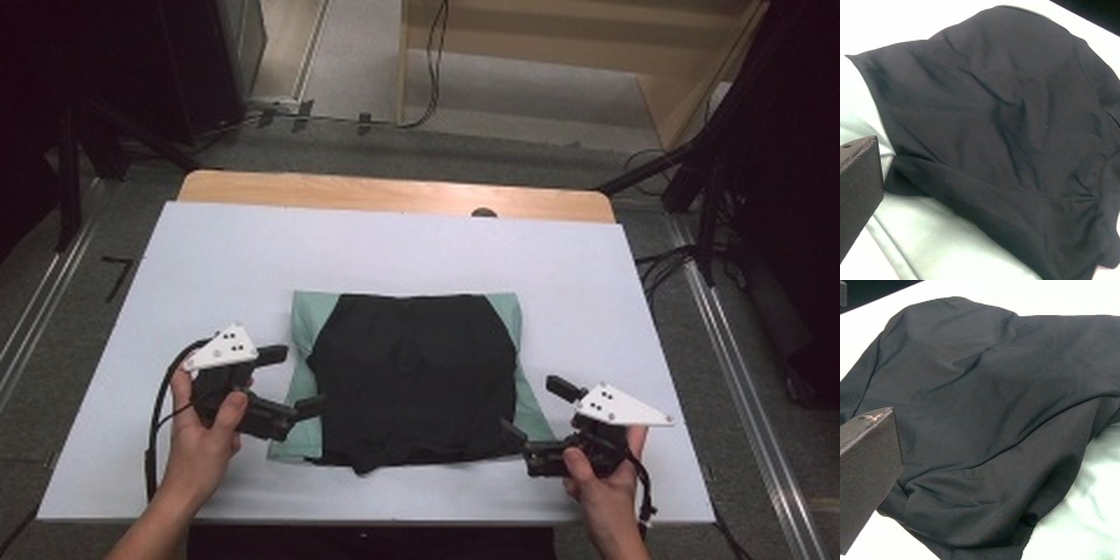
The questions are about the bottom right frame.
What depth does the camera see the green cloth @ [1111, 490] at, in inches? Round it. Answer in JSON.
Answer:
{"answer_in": 6}
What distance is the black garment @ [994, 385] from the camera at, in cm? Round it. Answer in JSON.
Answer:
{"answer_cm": 21}
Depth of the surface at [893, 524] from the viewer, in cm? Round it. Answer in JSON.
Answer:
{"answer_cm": 17}
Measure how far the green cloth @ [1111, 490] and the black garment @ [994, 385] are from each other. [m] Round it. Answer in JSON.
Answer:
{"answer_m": 0.12}
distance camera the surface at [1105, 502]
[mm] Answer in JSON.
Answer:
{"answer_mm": 142}
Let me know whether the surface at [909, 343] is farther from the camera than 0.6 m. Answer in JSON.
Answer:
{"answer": false}
